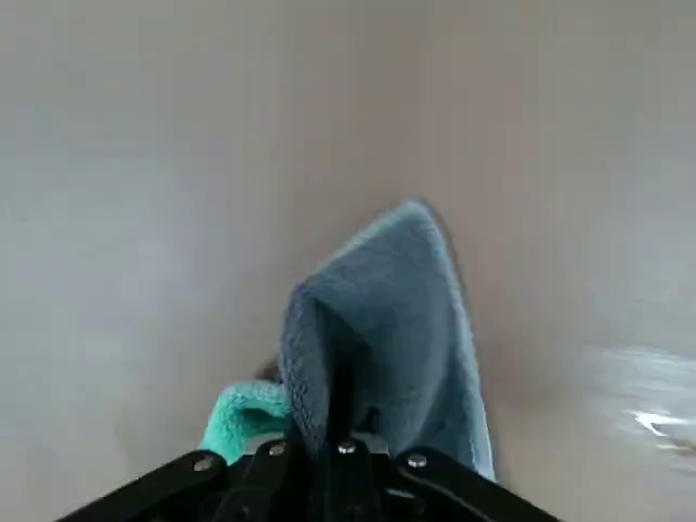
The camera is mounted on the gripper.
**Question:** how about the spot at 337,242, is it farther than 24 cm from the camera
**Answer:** Nope.

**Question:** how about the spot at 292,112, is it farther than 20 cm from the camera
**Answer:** Nope.

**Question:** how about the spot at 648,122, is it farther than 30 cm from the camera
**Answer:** Nope.

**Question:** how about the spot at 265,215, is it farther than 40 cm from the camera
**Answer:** Nope.

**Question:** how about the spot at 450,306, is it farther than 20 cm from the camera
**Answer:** Nope.

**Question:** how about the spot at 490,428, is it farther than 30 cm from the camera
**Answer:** Nope.

